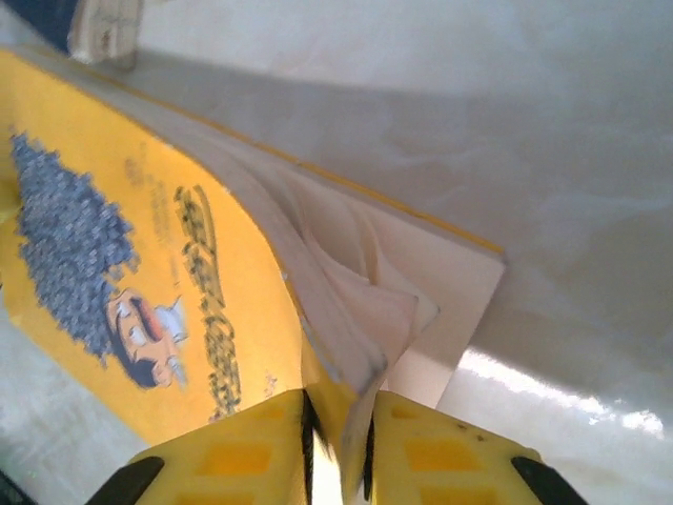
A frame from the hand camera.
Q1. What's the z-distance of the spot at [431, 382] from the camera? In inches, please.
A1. Somewhere near 4.4 inches.

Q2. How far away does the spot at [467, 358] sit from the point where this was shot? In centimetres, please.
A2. That's 10.8 centimetres.

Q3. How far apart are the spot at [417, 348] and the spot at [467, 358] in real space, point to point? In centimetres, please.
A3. Somewhere around 1.3 centimetres.

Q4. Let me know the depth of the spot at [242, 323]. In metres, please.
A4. Approximately 0.118 metres.

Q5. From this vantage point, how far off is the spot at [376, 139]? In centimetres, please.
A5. Estimated at 10.4 centimetres.

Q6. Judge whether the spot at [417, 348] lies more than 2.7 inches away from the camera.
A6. Yep.

